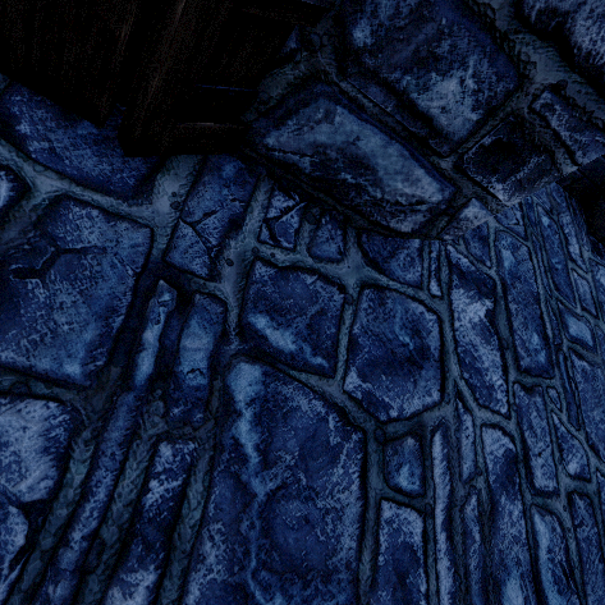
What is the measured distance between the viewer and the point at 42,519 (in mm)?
892

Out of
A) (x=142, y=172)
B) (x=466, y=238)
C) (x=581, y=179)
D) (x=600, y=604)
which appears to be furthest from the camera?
(x=581, y=179)

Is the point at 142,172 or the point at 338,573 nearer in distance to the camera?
the point at 338,573

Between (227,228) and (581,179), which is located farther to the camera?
(581,179)

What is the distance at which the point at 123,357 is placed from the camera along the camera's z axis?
1.14 meters

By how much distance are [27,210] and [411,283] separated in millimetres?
1652

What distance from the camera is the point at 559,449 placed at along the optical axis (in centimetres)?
230

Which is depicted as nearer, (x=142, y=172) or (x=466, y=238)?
(x=142, y=172)

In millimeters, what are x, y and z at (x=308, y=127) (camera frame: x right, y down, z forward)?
(16, -647, 1536)

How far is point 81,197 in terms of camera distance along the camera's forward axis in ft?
4.07

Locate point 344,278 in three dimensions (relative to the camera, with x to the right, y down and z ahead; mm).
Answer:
(176, -105, 1820)

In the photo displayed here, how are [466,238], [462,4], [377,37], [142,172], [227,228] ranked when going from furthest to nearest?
[466,238]
[227,228]
[142,172]
[377,37]
[462,4]

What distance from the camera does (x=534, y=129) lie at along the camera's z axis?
1.47 m

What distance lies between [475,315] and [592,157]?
96cm

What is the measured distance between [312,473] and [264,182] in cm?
117

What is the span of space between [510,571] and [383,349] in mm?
1029

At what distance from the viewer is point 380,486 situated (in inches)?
59.2

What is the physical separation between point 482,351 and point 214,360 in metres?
1.54

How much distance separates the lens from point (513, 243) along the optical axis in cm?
296

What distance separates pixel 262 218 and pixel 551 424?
194 centimetres

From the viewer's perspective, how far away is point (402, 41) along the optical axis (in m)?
1.27

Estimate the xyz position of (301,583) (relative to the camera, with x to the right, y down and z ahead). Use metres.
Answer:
(-0.01, 0.83, 1.20)

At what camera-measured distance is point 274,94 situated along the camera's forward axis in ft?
4.72
